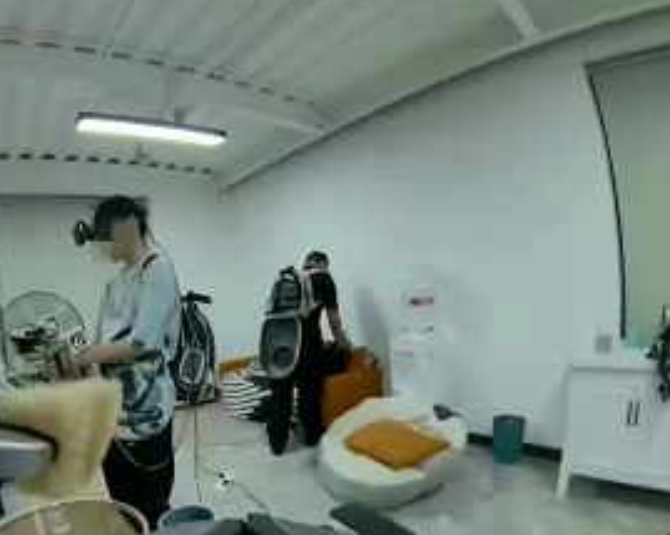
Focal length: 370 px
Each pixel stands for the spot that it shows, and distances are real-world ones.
A straight line from the spot at (429, 289) to the spot at (202, 98) would be 7.1 ft long.
A straight line from the spot at (362, 282) to the spot at (335, 145) would be 4.4 ft long.
A straight line from the spot at (38, 294) to the spot at (242, 167) would be 8.9 ft long.
Comparing the spot at (429, 289) and the spot at (362, 282), the more distant object is the spot at (362, 282).
The distance between the lens and the spot at (38, 294) is 8.5 ft.
From the viewpoint of this photo, the spot at (202, 98) is 8.7 ft away.
Along the camera's viewing axis, the spot at (335, 145) is 12.0 ft out.
Along the optical axis, the spot at (242, 167) is offset behind the spot at (524, 158) by 6.2 ft.
